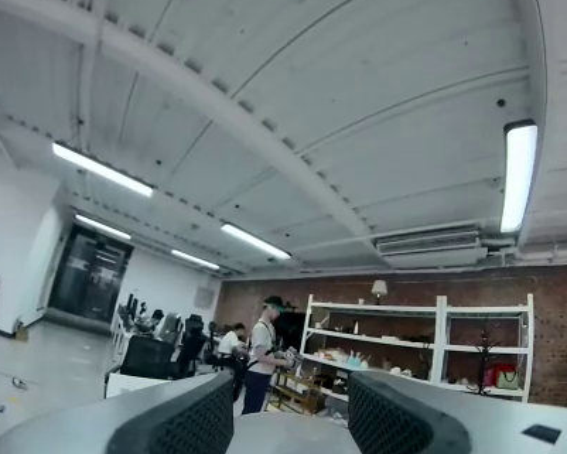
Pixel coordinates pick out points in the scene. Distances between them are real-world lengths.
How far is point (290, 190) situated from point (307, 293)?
239.8cm

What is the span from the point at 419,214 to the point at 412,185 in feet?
1.656

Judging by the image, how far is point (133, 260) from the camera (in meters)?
4.169

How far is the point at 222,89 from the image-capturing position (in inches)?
56.17

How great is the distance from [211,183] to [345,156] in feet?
5.074

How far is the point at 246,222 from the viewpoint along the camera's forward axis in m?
3.265

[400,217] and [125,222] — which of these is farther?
[125,222]

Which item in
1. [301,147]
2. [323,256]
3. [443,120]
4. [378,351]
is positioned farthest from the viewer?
[323,256]

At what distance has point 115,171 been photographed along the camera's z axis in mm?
1791

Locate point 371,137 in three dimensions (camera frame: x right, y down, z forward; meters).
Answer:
(0.658, -0.700, 1.558)

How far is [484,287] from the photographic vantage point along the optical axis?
79.41 inches

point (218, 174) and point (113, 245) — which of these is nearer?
point (218, 174)

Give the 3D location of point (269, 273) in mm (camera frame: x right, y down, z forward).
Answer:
(-333, 1077, 4838)

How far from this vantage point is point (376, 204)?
2240 millimetres

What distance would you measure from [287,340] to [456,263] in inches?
116.60

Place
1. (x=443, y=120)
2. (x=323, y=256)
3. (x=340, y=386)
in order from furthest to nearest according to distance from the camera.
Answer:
(x=323, y=256), (x=340, y=386), (x=443, y=120)

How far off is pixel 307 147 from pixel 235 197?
48.33 inches

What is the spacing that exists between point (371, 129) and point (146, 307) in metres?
4.934

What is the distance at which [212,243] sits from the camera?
4.403m

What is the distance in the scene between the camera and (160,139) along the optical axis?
6.354ft

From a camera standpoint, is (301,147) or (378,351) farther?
(378,351)

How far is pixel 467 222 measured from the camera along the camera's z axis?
5.556ft

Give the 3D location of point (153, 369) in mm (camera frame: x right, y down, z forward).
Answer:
(-1274, 1309, 1551)
